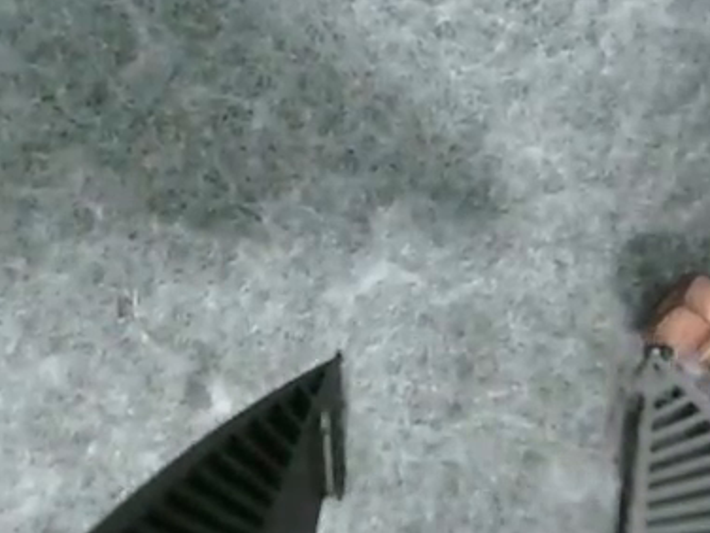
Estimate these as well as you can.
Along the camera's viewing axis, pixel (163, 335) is 0.156 meters out.
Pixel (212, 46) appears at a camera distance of 0.152 meters.
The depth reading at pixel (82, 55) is 0.153 meters.
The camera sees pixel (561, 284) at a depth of 0.155 meters.
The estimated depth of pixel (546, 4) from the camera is 0.152 meters.
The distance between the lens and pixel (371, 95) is 0.153 meters.
